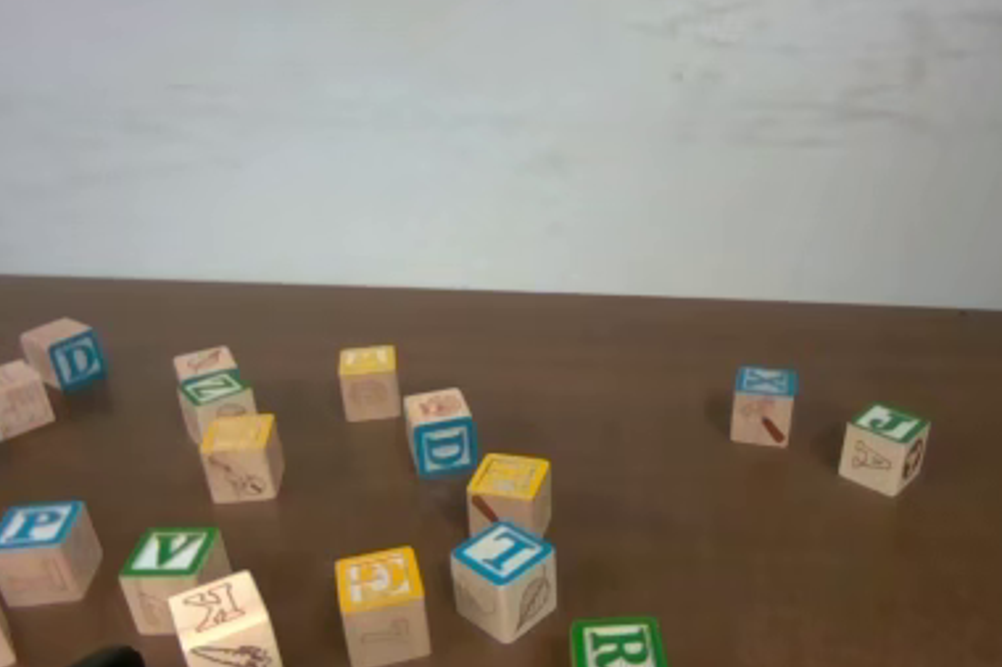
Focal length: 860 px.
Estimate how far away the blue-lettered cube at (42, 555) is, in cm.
36.1
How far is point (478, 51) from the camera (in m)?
0.569
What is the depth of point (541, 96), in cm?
57.8
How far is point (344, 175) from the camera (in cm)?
62.1
